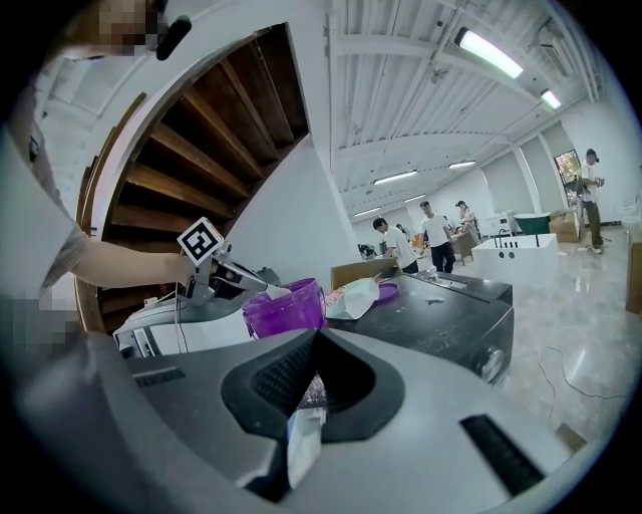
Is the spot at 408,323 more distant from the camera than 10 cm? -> Yes
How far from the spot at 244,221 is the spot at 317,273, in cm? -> 102.2 cm
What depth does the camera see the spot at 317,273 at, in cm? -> 165.0 cm
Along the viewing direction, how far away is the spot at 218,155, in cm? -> 97.0 cm
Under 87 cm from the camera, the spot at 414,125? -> No
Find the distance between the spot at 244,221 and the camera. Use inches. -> 62.6 in
